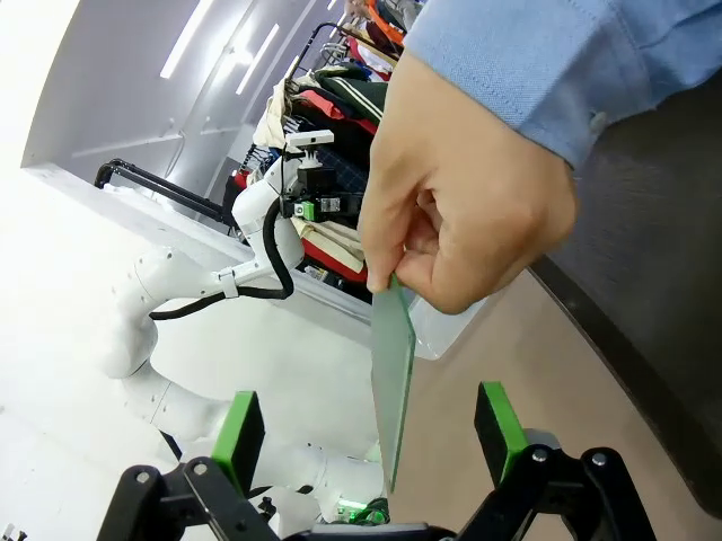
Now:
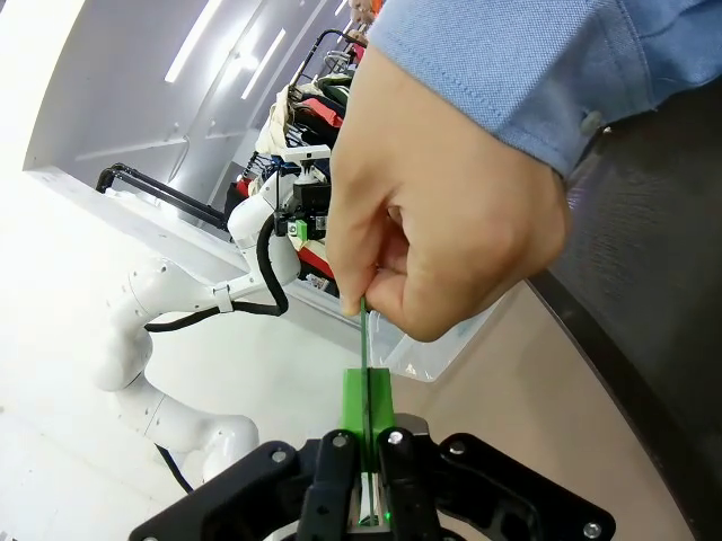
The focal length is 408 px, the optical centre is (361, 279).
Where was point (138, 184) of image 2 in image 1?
[136, 179]
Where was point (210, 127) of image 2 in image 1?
[205, 123]
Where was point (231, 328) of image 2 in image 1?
[234, 317]
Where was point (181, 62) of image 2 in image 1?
[175, 58]
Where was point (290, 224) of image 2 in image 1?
[297, 206]
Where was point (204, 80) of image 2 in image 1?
[199, 76]
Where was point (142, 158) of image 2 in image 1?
[138, 154]
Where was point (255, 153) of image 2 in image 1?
[253, 146]
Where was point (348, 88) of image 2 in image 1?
[345, 80]
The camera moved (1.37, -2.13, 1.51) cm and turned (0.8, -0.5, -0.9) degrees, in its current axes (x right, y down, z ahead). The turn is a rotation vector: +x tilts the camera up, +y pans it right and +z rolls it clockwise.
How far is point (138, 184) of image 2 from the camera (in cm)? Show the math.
In image 1: (136, 179)
Lens distortion: too large to triangulate
Depth by eye ≈ 187.7 cm
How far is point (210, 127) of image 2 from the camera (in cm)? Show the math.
In image 1: (205, 123)
Lens distortion: too large to triangulate
Depth by eye ≈ 435.7 cm
